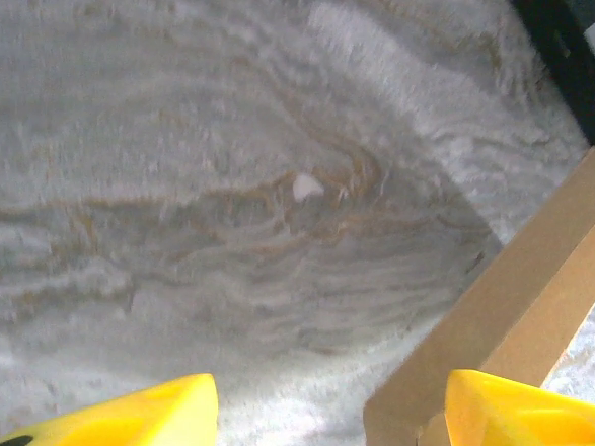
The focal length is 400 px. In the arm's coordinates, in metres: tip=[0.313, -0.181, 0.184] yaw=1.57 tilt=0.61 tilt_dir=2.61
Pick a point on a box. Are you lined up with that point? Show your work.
Box: at (587, 41)
Spot straight below the gripper: (241, 317)
Error right in the picture ≈ 0.260 m
Error up in the picture ≈ 0.207 m
Picture right, in the arm's axes = (cos(yaw), sin(yaw)) = (cos(1.57), sin(1.57)) = (0.001, 1.000)
Picture up, in the arm's axes = (-sin(yaw), cos(yaw)) = (-1.000, 0.001)
Move = error right × picture right + error up × picture up = 0.260 × (0.001, 1.000) + 0.207 × (-1.000, 0.001) = (-0.207, 0.260) m
Target = tip + move = (0.313, -0.181) + (-0.207, 0.260) = (0.106, 0.079) m
Length of the move = √((-0.207)² + 0.260²) = 0.332 m
Lined up (within 0.02 m)? 0.332 ≥ 0.02, so no
